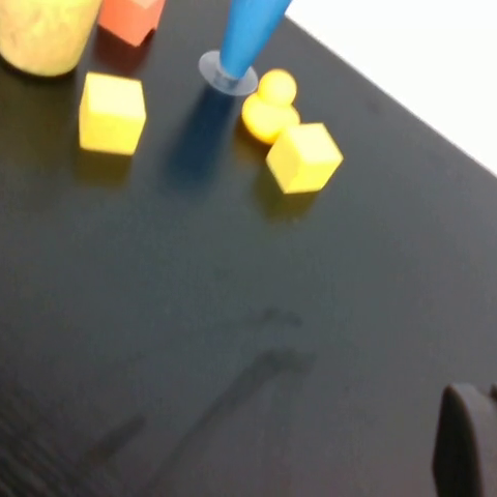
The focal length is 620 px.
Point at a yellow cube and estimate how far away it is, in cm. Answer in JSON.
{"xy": [112, 108], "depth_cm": 40.6}
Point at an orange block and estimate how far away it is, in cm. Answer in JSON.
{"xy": [130, 20], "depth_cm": 49.5}
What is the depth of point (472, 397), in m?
0.108
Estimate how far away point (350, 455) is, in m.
0.357
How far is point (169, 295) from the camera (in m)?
0.373
